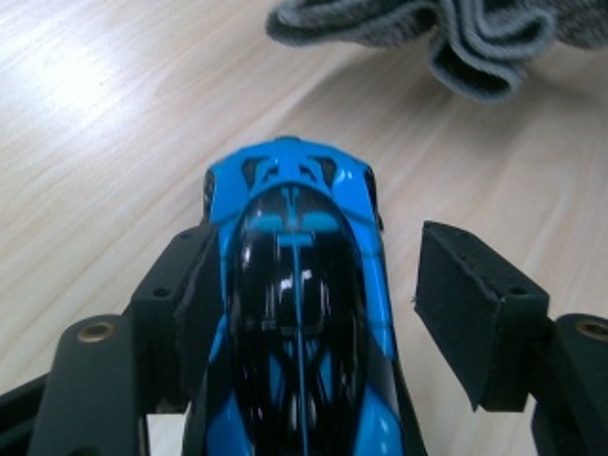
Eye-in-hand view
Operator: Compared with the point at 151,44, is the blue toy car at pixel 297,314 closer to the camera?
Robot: Yep.
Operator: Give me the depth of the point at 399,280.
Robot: Approximately 0.168 m.
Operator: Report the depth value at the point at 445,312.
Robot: 0.085 m or so.
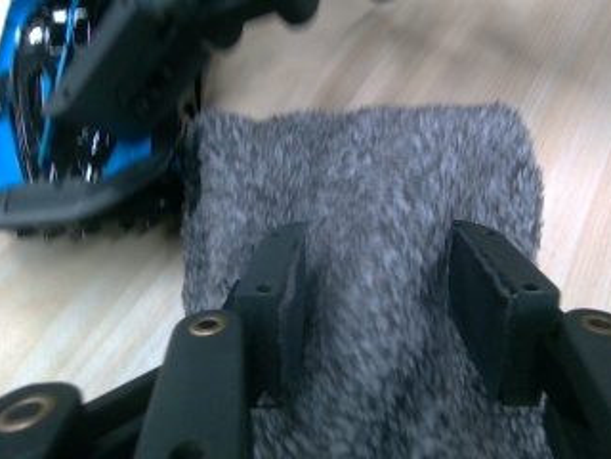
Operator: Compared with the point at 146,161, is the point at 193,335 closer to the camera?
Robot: Yep.
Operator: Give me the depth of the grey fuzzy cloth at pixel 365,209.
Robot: Approximately 0.110 m.
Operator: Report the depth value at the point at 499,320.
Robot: 0.071 m or so.
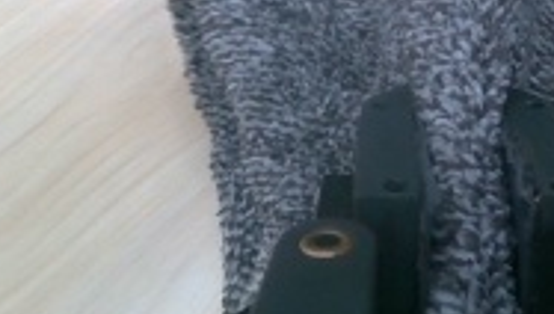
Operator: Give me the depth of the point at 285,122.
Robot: Approximately 0.104 m.
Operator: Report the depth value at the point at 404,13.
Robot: 0.090 m or so.
